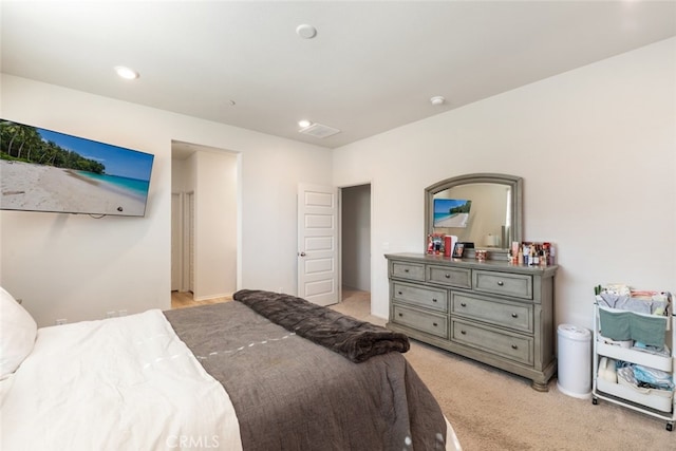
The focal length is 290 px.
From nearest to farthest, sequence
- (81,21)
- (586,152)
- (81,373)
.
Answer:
(81,373)
(81,21)
(586,152)

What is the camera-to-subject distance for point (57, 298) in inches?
113

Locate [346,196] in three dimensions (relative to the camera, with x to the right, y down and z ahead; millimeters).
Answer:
(206, -655, 6625)

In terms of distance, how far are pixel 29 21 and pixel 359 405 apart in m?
3.22

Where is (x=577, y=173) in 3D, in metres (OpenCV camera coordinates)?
(2.13, -0.46, 2.57)

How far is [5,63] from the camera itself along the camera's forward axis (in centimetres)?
251

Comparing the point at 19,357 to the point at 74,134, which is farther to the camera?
the point at 74,134

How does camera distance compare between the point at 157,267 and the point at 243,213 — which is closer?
the point at 157,267

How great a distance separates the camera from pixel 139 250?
3.30 metres

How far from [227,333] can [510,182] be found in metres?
2.95

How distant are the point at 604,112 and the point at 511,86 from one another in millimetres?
806

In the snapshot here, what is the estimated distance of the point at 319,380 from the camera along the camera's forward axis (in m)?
1.22

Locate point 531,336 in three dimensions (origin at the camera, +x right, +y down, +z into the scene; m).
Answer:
(1.62, 0.93, 2.42)

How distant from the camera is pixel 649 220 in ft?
7.32

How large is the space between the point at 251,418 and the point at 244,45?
96.5 inches

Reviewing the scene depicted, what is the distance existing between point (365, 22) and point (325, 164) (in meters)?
3.15

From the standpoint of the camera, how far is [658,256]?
2.19 m

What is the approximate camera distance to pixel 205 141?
12.4 feet

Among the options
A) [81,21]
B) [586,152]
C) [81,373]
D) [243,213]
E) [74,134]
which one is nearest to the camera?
[81,373]

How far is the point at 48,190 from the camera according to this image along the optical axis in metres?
2.44

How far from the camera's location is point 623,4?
1836 mm

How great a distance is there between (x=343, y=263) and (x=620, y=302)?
193 inches

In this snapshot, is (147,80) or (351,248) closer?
(147,80)
